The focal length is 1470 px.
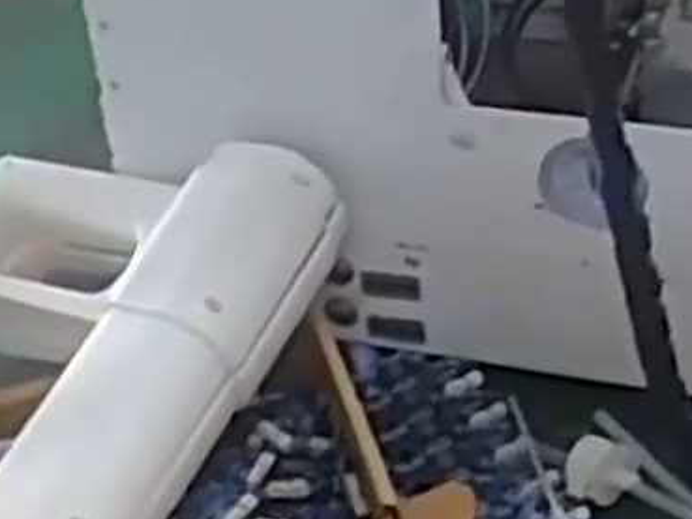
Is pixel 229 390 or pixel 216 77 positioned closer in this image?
pixel 229 390

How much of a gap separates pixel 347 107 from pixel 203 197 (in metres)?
0.075

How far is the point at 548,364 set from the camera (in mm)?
695

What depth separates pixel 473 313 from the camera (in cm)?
68.9

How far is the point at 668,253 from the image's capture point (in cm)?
62.8

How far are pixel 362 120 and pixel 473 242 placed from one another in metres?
0.076

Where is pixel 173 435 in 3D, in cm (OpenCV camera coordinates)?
(-6.7, 6.8, 57.3)

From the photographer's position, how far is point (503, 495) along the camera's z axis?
2.066 feet

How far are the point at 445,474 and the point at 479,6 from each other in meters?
0.226

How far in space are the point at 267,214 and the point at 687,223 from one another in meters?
0.179

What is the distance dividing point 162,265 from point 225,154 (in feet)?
0.216

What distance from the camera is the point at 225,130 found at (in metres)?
0.674

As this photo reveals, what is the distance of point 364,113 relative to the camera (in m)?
0.642

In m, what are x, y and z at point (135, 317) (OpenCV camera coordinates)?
(-0.084, 0.023, 0.592)

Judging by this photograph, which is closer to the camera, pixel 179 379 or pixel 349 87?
pixel 179 379

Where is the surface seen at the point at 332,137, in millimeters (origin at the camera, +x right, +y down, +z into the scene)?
(-6, -55, 657)

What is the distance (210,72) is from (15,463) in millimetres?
202

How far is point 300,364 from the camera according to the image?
661 millimetres

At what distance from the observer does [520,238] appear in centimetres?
65.3

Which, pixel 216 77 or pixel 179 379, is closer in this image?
pixel 179 379

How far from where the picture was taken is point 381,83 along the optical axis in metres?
0.630
